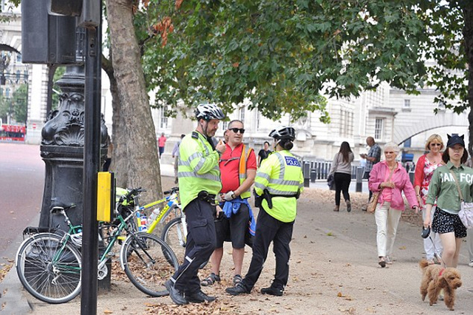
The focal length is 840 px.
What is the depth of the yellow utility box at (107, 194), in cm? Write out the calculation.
Edges: (106, 171), (106, 222)
Physical size ≈ 33.1 cm
Size in pixels = 222 - 171 = 51 px
Distance from the camera = focal length · physical size / size in pixels = 840 · 33.1 / 51 = 545.2 cm
